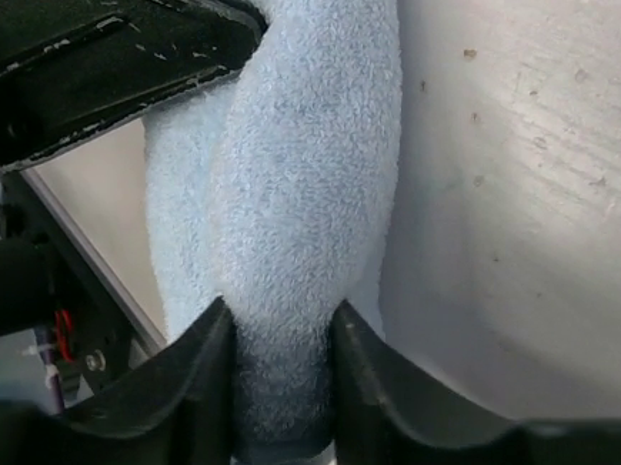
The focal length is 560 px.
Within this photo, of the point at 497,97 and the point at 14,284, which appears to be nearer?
the point at 497,97

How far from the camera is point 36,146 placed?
15.5 centimetres

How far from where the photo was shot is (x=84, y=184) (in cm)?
33.9

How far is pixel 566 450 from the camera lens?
0.03 m

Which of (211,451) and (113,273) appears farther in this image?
(113,273)

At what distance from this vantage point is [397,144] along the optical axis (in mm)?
142

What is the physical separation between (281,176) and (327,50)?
3.2cm

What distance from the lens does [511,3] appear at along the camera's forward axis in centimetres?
13.3

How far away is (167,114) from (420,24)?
74 millimetres

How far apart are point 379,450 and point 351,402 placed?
0.03 meters

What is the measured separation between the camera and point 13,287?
1.099ft

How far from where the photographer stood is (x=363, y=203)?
0.13 meters

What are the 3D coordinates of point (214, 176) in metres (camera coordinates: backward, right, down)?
(-0.136, -0.023, -0.014)

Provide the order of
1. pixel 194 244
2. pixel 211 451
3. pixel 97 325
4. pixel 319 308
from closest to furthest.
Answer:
1. pixel 211 451
2. pixel 319 308
3. pixel 194 244
4. pixel 97 325

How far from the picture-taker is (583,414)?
0.14 meters

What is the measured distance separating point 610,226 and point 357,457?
0.263 ft

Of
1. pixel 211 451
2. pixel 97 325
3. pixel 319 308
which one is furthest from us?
pixel 97 325

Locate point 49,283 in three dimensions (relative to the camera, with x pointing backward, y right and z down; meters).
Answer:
(-0.352, -0.167, 0.032)

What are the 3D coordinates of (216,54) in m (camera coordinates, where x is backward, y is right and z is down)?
(-0.144, -0.024, -0.046)

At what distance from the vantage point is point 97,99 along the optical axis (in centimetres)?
15.1

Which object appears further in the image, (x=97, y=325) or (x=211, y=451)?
(x=97, y=325)

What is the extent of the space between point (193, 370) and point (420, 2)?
11.3 cm
